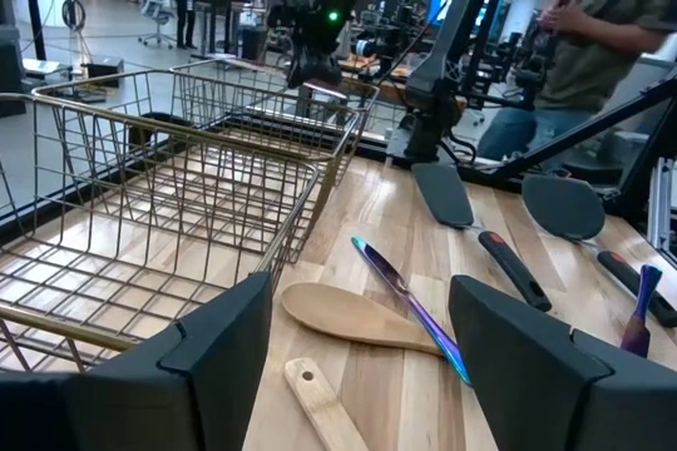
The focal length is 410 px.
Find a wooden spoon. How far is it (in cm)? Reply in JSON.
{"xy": [332, 311], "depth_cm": 35.8}
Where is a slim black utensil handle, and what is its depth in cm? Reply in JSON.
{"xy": [492, 242], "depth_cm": 48.0}
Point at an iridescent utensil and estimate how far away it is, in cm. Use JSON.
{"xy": [380, 263], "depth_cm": 43.5}
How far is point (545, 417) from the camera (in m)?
0.069
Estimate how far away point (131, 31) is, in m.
4.125
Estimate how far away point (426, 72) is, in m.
0.670
